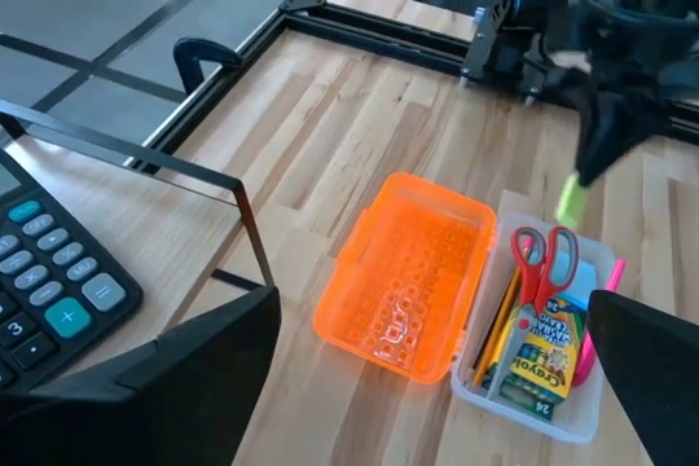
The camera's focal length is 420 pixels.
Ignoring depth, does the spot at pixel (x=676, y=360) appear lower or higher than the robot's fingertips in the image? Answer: lower
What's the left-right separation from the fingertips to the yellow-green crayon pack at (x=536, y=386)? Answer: 10.9 centimetres to the right
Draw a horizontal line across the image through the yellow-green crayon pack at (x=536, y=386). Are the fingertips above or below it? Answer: above
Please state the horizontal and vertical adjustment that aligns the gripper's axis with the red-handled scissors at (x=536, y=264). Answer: 12.4 centimetres to the right and 11.9 centimetres down
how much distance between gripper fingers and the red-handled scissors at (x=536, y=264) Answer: 34.5 centimetres
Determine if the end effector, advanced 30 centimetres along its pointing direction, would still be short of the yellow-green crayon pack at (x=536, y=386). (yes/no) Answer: no
